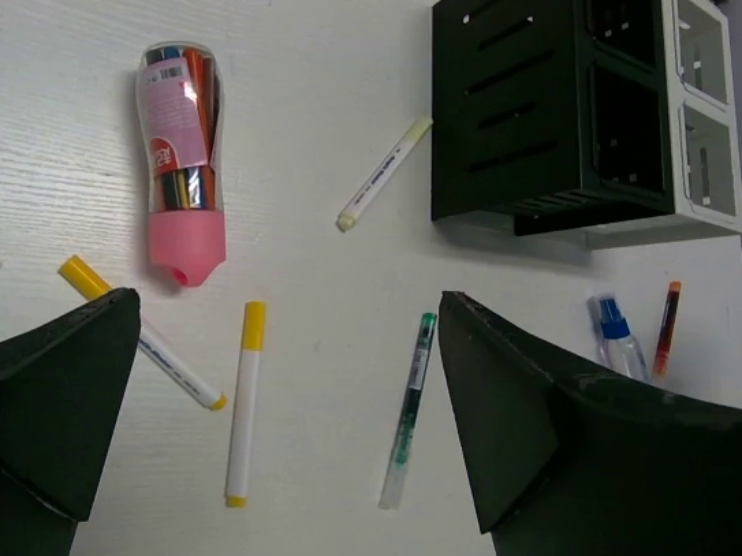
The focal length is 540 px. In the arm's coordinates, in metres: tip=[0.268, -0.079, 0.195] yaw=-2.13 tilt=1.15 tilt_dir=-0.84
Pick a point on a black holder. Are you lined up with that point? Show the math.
Black holder: at (551, 99)
Spot straight below the gripper: (127, 320)
Error right in the picture: about 0.227 m
Error up in the picture: about 0.142 m
Picture right, in the arm's axes = (cos(yaw), sin(yaw)) = (cos(-2.13), sin(-2.13)) = (-0.531, -0.848)
Picture up, in the arm's axes = (-sin(yaw), cos(yaw)) = (0.848, -0.531)
Move = error right * picture right + error up * picture up = 0.227 * (-0.531, -0.848) + 0.142 * (0.848, -0.531) = (0.000, -0.268) m
Target = tip + move = (0.268, -0.079) + (0.000, -0.268) = (0.268, -0.347) m
Length of the move = sqrt(0.000^2 + (-0.268)^2) = 0.268 m
Lined up (within 0.02 m)? 0.268 >= 0.02, so no
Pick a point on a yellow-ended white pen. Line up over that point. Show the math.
Yellow-ended white pen: at (74, 271)
Spot straight below the gripper: (127, 320)
Error right in the picture: about -0.030 m
Error up in the picture: about 0.026 m
Picture right, in the arm's axes = (cos(yaw), sin(yaw)) = (cos(-2.13), sin(-2.13)) = (-0.531, -0.848)
Picture up, in the arm's axes = (-sin(yaw), cos(yaw)) = (0.848, -0.531)
Move = error right * picture right + error up * picture up = -0.030 * (-0.531, -0.848) + 0.026 * (0.848, -0.531) = (0.038, 0.012) m
Target = tip + move = (0.268, -0.079) + (0.038, 0.012) = (0.306, -0.067) m
Length of the move = sqrt(0.038^2 + 0.012^2) = 0.040 m
Lined up to begin with (within 0.02 m)? 0.040 >= 0.02, so no
